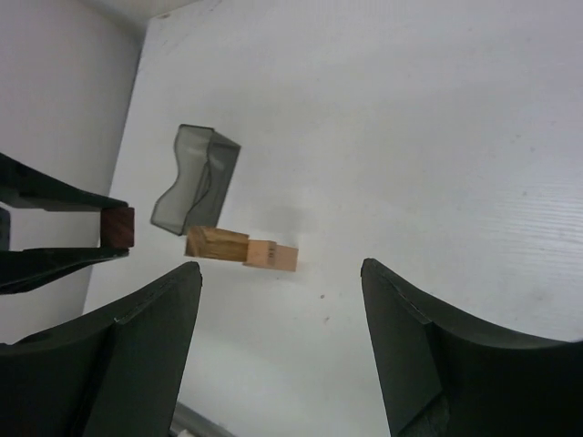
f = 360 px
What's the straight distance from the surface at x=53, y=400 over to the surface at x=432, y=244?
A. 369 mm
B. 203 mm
A
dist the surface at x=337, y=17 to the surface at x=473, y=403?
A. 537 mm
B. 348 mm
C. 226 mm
A
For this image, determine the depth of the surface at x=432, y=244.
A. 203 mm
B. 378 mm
B
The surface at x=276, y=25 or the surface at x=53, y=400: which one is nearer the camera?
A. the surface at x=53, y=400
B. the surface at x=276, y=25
A
